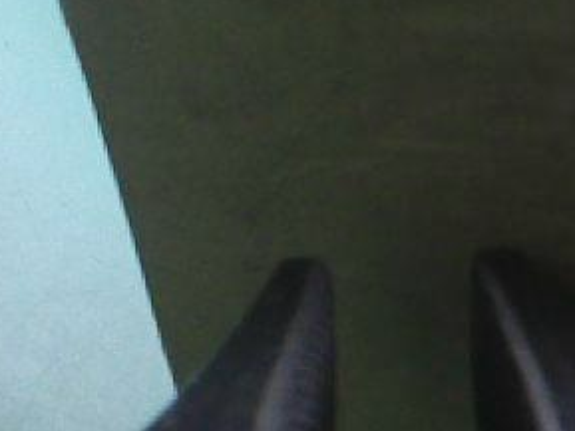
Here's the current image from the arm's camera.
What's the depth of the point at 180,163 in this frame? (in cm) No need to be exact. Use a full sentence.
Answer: Along the camera's viewing axis, the point at 180,163 is 14cm out.
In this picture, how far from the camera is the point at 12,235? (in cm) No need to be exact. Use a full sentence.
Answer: The estimated depth of the point at 12,235 from the camera is 53cm.
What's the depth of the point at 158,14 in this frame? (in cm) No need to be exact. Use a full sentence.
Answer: From the lens, the point at 158,14 is about 13cm away.
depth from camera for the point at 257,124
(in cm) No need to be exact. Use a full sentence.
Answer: The z-distance from the camera to the point at 257,124 is 13cm.
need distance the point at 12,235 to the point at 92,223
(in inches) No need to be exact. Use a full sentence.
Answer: Taking depth into account, the point at 12,235 and the point at 92,223 are 2in apart.
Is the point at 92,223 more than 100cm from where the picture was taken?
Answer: no
